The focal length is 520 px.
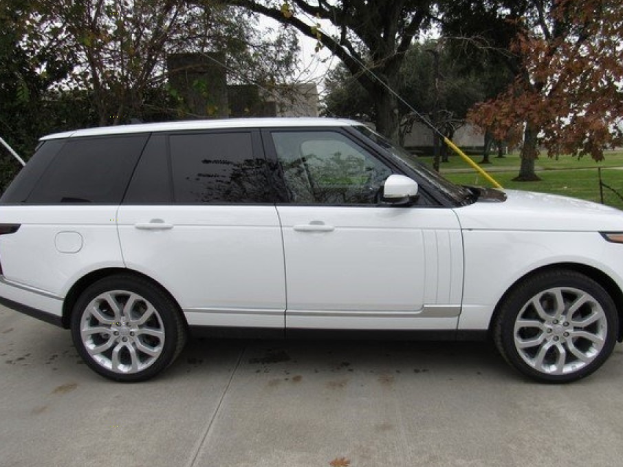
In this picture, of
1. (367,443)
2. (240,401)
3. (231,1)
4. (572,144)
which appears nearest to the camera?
(367,443)

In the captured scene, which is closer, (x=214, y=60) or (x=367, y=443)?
(x=367, y=443)

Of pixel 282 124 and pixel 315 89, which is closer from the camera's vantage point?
pixel 282 124

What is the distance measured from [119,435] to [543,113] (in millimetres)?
5623

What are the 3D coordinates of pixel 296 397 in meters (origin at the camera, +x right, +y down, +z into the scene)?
(-0.10, 1.07, 3.41)

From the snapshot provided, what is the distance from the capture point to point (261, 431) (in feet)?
9.96

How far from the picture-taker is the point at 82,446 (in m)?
2.95

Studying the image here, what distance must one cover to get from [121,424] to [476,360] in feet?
8.20

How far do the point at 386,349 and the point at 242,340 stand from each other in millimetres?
1233

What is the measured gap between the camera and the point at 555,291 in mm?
3323

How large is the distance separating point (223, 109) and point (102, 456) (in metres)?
5.86

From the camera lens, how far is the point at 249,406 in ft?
10.9

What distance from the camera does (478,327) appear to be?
3.41m

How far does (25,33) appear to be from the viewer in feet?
21.4

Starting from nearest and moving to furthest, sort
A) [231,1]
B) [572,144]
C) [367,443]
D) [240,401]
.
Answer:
[367,443], [240,401], [572,144], [231,1]

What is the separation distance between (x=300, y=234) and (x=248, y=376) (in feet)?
3.75

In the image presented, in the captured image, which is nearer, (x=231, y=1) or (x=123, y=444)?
(x=123, y=444)

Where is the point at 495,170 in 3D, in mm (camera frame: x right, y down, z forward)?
(10929, -3757, 30947)

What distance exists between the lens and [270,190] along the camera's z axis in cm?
351

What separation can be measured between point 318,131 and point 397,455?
6.76 ft

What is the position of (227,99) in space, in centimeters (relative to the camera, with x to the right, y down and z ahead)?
(-126, -203, 800)

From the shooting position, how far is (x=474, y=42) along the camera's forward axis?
32.0 feet

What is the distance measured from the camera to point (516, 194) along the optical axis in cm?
402
